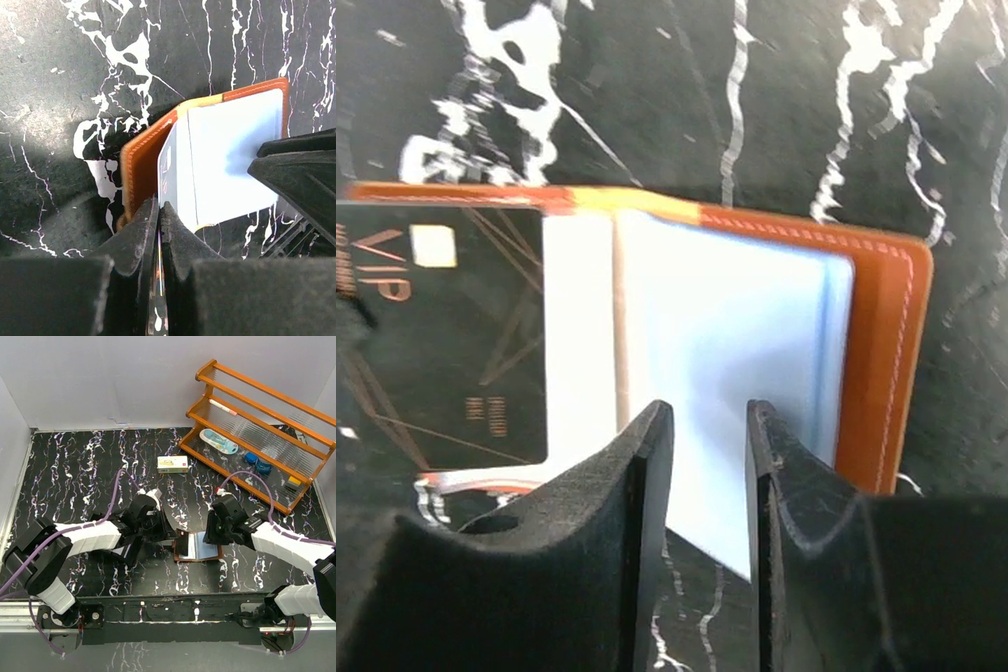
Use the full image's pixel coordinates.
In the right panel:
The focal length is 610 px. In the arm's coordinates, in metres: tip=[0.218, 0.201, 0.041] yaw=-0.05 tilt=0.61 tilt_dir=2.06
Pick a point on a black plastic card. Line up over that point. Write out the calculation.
Black plastic card: at (444, 350)
Where the gripper would land: (728, 386)
Error right in the image ≈ -0.078 m
Error up in the image ≈ 0.007 m
Image right, in the arm's axes = (cos(yaw), sin(yaw)) = (cos(-0.05), sin(-0.05)) = (0.999, -0.050)
Image up, in the arm's axes = (-sin(yaw), cos(yaw)) = (0.050, 0.999)
Move = error right * image right + error up * image up = -0.078 * (0.999, -0.050) + 0.007 * (0.050, 0.999) = (-0.078, 0.011) m
New position = tip + move = (0.218, 0.201) + (-0.078, 0.011) = (0.140, 0.212) m
Distance to move = sqrt((-0.078)^2 + 0.011^2) = 0.079 m
Lined up to begin with (within 0.02 m)? 0.079 >= 0.02, so no
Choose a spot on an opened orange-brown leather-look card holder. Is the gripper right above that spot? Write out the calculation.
Opened orange-brown leather-look card holder: at (884, 350)
Where the gripper would land: (728, 386)
Error right in the image ≈ 0.040 m
Error up in the image ≈ 0.011 m
Image right, in the arm's axes = (cos(yaw), sin(yaw)) = (cos(-0.05), sin(-0.05)) = (0.999, -0.050)
Image up, in the arm's axes = (-sin(yaw), cos(yaw)) = (0.050, 0.999)
Move = error right * image right + error up * image up = 0.040 * (0.999, -0.050) + 0.011 * (0.050, 0.999) = (0.041, 0.009) m
New position = tip + move = (0.218, 0.201) + (0.041, 0.009) = (0.259, 0.210) m
Distance to move = sqrt(0.041^2 + 0.009^2) = 0.042 m
Lined up (within 0.02 m)? 0.042 >= 0.02, so no
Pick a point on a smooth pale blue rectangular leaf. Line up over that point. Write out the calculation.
Smooth pale blue rectangular leaf: at (731, 336)
Where the gripper would land: (728, 386)
Error right in the image ≈ 0.001 m
Error up in the image ≈ 0.014 m
Image right, in the arm's axes = (cos(yaw), sin(yaw)) = (cos(-0.05), sin(-0.05)) = (0.999, -0.050)
Image up, in the arm's axes = (-sin(yaw), cos(yaw)) = (0.050, 0.999)
Move = error right * image right + error up * image up = 0.001 * (0.999, -0.050) + 0.014 * (0.050, 0.999) = (0.002, 0.014) m
New position = tip + move = (0.218, 0.201) + (0.002, 0.014) = (0.220, 0.215) m
Distance to move = sqrt(0.002^2 + 0.014^2) = 0.014 m
Lined up to begin with (within 0.02 m)? 0.014 < 0.02, so yes
